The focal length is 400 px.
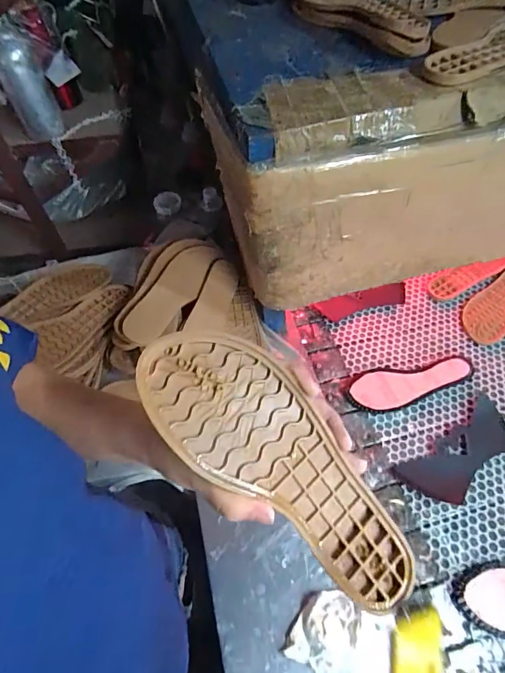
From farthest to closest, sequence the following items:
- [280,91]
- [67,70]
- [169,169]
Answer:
[169,169] → [67,70] → [280,91]

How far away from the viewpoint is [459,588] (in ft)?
1.797

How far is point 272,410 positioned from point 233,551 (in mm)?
377

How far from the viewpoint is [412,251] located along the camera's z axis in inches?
24.18

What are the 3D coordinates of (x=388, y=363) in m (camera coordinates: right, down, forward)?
(0.254, 0.048, 0.747)

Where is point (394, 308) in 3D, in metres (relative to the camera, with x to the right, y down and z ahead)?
(0.289, -0.058, 0.807)

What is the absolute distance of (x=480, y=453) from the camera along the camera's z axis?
64.1cm

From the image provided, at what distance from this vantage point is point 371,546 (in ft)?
0.964

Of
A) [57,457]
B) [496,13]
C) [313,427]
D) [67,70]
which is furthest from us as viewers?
[67,70]

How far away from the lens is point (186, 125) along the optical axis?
118.3 centimetres

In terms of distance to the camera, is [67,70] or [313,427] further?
[67,70]

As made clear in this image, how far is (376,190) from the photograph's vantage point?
1.686 feet

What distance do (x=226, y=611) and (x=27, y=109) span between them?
97.5 centimetres

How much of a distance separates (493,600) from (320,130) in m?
0.631

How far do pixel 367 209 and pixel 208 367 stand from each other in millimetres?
377

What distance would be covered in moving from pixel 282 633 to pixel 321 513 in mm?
332

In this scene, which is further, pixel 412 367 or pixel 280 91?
pixel 412 367

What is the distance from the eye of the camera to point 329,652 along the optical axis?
485 mm

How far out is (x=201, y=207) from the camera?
3.186 ft

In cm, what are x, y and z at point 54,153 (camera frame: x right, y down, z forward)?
(-42.9, -40.0, 87.8)

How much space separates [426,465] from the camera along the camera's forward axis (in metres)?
0.639

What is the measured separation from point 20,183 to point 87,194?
25.0 cm

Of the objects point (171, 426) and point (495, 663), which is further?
point (495, 663)
